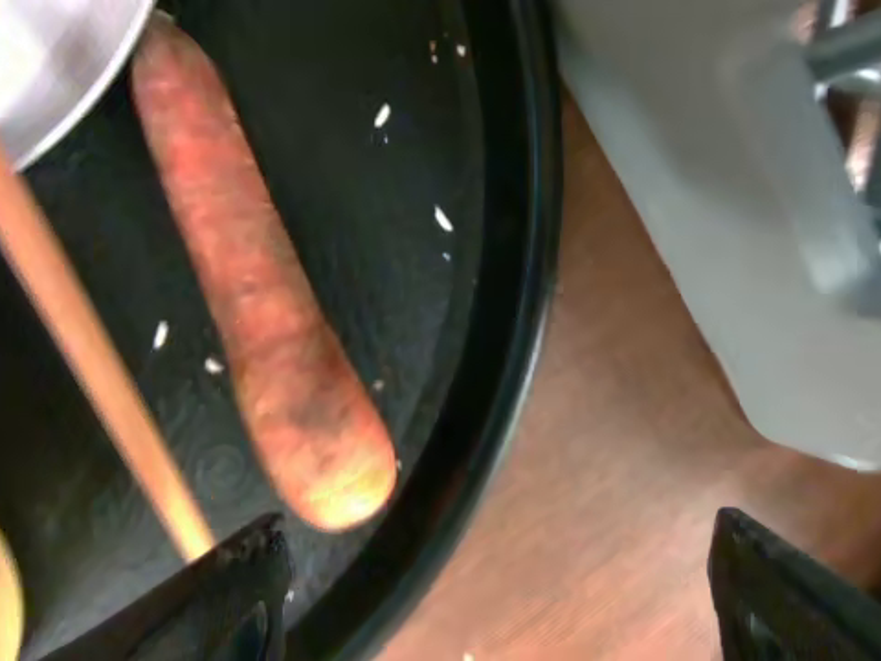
[request] the move, not forward, that aims the claw at the round black tray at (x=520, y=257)?
[reply] 0.4cm to the right; 2.0cm up.
[request] In the wrist view, how should the gripper be shifted to sit in line with the chopstick?
[reply] 8.8cm to the left; 2.8cm up.
[request] How much lateral travel brings the tool tip in line with the sausage stick?
[reply] 5.4cm to the left.
[request] If the hand keeps moving straight where it points, how far until the fingertips are level with the round black tray?
[reply] About 8.0cm.
[request] What is the remaining forward travel for the fingers to reach the sausage stick?
[reply] About 5.3cm.
[request] From the tips of the fingers, how far forward along the approach axis is the chopstick?
[reply] About 3.7cm.
[request] Which one, up or down in the camera frame, makes the tool point straight at the sausage stick?
[reply] Up.
